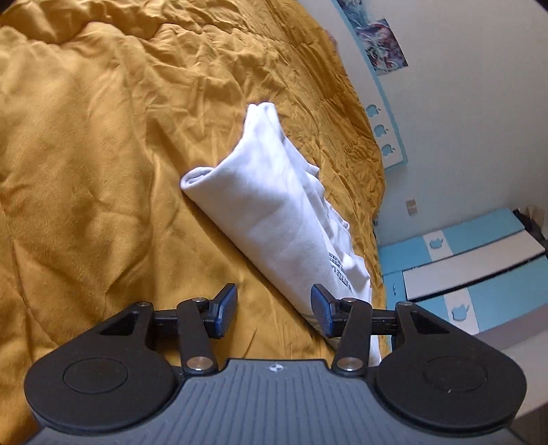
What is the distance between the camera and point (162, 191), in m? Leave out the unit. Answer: 0.134
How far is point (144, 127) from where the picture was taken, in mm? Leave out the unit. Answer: 129
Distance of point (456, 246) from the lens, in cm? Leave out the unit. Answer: 186.3
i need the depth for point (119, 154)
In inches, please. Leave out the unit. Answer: 4.0
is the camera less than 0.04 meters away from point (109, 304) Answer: No.
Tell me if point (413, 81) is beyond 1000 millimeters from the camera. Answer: Yes.
